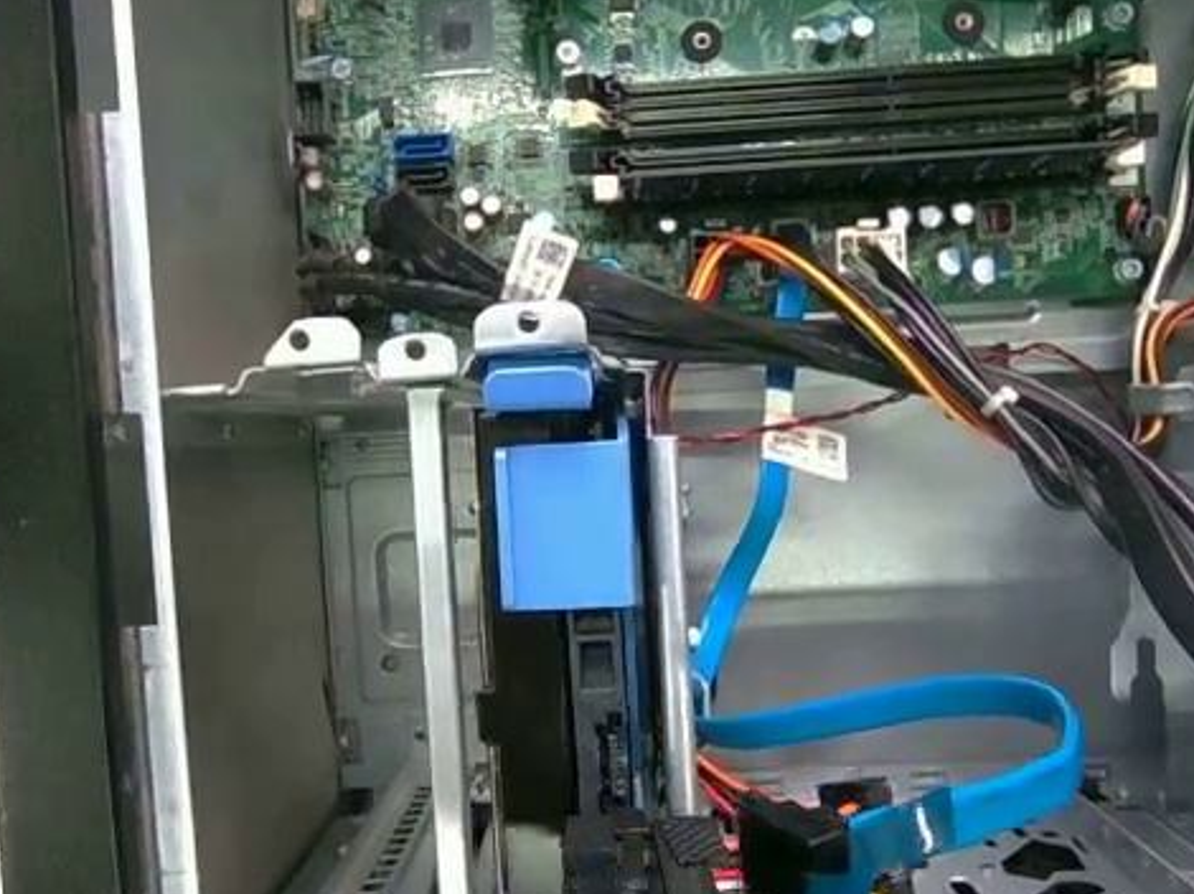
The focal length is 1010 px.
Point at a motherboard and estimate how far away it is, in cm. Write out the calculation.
Position in the image: (646, 49)
Opposite edges: (295, 77), (1147, 77)
Span in pixels = 1147 − 295 = 852 px
Physical span ≈ 23.8 cm
Distance from the camera = focal length × physical span / span in pixels = 1010 × 23.8 / 852 = 28.2 cm
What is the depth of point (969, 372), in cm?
23.7
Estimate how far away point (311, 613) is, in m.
0.298
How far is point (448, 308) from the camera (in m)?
0.243
